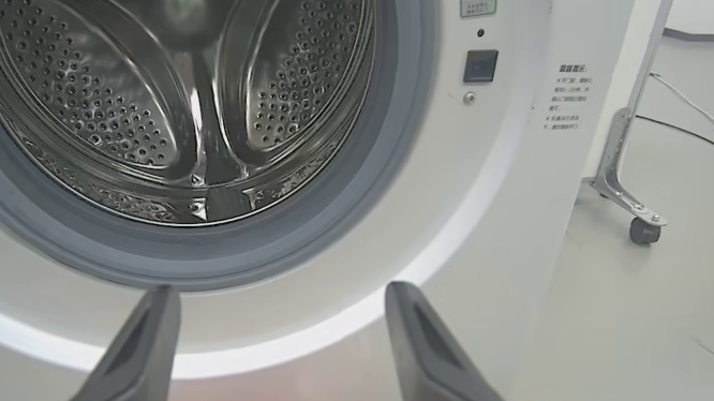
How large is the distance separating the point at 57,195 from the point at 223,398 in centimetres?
20.9

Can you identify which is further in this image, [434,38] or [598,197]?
[598,197]

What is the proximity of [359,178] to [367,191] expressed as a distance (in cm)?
1.2

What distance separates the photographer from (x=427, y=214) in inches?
15.84

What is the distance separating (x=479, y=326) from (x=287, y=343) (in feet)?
0.52

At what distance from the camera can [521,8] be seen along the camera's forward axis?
346mm

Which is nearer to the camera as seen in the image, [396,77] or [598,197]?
[396,77]

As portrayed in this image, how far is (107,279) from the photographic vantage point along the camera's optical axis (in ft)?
1.17

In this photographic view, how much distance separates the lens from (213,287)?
1.255 ft

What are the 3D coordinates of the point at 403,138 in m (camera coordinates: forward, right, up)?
(0.366, 0.031, 0.041)

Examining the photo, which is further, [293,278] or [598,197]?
[598,197]

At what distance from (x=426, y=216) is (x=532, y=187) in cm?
7.5

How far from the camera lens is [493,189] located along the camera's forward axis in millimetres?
397

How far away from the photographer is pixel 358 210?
0.38 metres

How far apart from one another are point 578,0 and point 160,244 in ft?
1.03

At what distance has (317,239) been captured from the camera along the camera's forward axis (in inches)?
15.15

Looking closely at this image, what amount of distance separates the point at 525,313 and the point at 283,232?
0.21m

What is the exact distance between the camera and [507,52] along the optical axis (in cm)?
35.8

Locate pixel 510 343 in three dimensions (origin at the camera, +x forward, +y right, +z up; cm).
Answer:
(46.3, 13.1, -12.4)

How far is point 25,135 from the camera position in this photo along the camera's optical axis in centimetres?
32.3

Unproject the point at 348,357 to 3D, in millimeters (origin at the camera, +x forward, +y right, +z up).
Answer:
(427, -6, -130)
